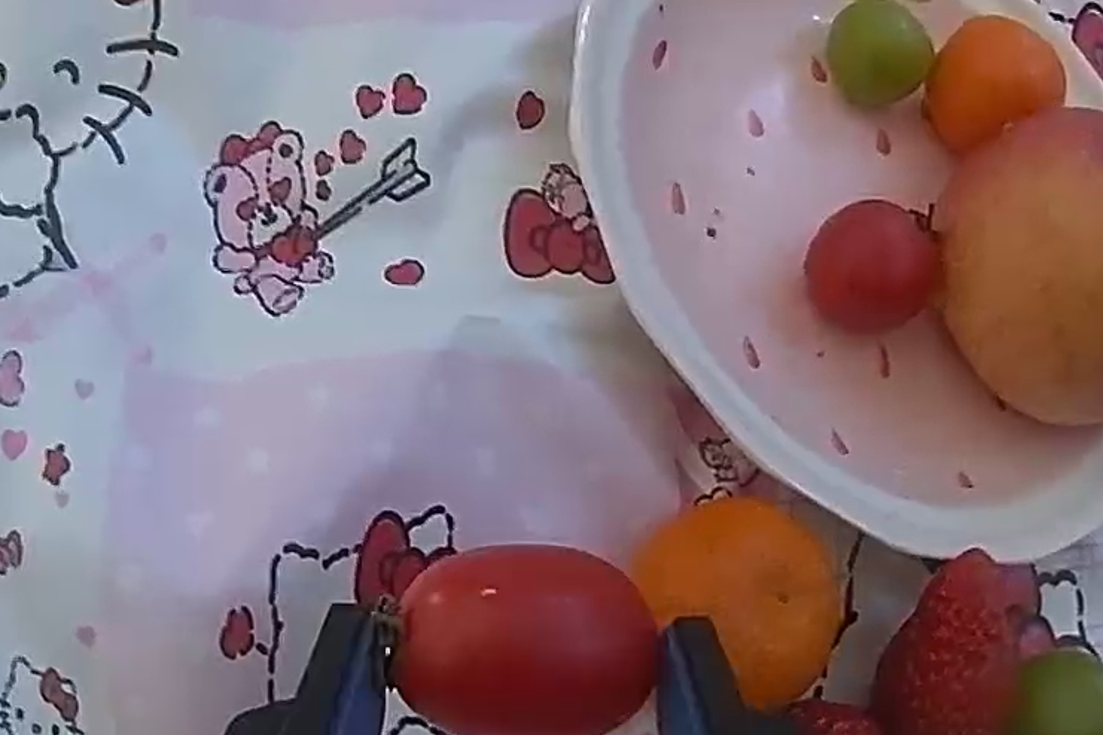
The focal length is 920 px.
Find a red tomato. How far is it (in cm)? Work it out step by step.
Location: (523, 643)
Edge pixels: (396, 646), (657, 646)
Span in pixels = 657 - 396 = 261 px
Physical span ≈ 3.3 cm
Distance = focal length × physical span / span in pixels = 920 × 3.3 / 261 = 11.6 cm
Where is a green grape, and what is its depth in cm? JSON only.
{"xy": [878, 51], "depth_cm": 22.8}
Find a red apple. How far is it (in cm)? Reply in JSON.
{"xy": [1076, 232], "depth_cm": 17.3}
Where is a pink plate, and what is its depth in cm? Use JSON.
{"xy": [713, 146], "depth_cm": 22.9}
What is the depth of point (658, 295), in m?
0.187
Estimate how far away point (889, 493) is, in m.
0.197
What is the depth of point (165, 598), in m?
0.151
